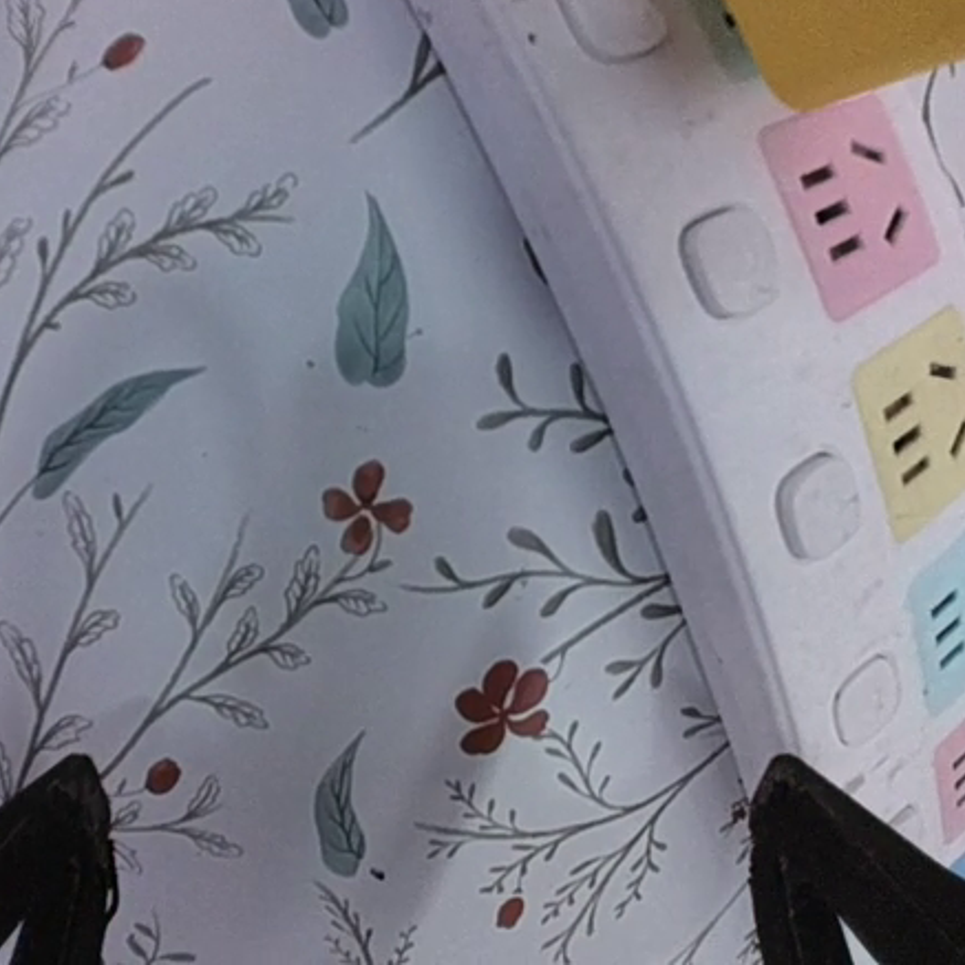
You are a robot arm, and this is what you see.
Report fingertip-to-floral cloth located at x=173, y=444 range. (in cm) 7.0 centimeters
To get the tool pointing straight at the yellow cube socket located at x=917, y=391, which way do I go and by how much? (in cm) right by 8.6 centimeters; up by 4.4 centimeters
What's the camera depth reading for the yellow cube socket located at x=917, y=391? (in cm) 11.4 centimeters
